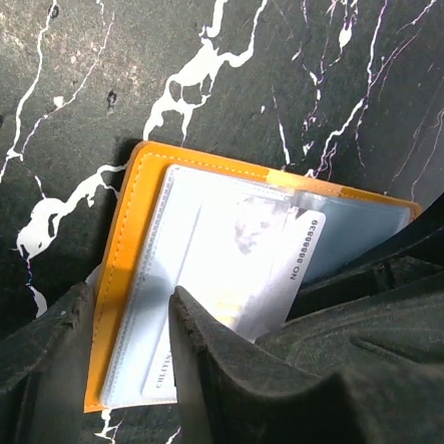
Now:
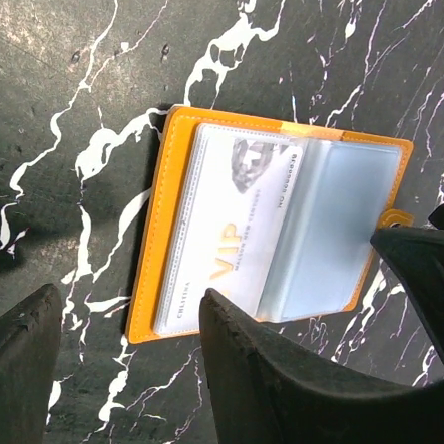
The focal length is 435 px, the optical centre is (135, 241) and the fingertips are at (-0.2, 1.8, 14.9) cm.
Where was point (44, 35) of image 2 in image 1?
out of view
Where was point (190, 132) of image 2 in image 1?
[158, 175]
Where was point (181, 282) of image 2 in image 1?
[161, 353]
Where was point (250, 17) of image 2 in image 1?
[215, 42]
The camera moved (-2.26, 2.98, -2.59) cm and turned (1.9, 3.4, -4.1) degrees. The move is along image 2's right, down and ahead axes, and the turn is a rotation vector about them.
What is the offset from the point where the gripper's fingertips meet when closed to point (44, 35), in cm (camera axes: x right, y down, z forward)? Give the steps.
Same point in image 1: out of view, so can't triangulate
Depth by eye ≈ 13.6 cm
Right of the camera = (x - centre x) · depth / focal length = (44 - 135) · 13.6 / 435 = -2.8 cm
Down from the camera = (y - centre y) · depth / focal length = (35 - 241) · 13.6 / 435 = -6.4 cm
From the fingertips = (right, down, depth) - fingertips = (-2.8, -6.4, 13.6) - (-0.2, 1.8, 14.9) = (-2.6, -8.2, -1.3) cm
Would closing now pinch that exact spot? no
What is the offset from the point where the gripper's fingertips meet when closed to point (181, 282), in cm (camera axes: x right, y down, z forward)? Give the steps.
Same point in image 1: (161, 353)
Lens distortion: small
Without the rotation = (161, 353) rotated by (-1.9, -3.4, 4.1) degrees = (127, 369)
Disparity in y = 369 - 282 = 87 px
Pixels from centre = 369 - 241 = 128 px
Depth = (focal length · move down - pixels from centre · move ahead) / disparity = (435 · 2.98 - 128 · (-2.59)) / 87 = (1296.3 - (-331.52)) / 87 = 1627.82 / 87 = 18.7 cm
Right of the camera = (x - centre x) · depth / focal length = (181 - 135) · 18.7 / 435 = 2.0 cm
Down from the camera = (y - centre y) · depth / focal length = (282 - 241) · 18.7 / 435 = 1.8 cm
From the fingertips = (right, down, depth) - fingertips = (2.0, 1.8, 18.7) - (-0.2, 1.8, 14.9) = (2.2, 0.0, 3.8) cm
Would closing now pinch that exact spot? no
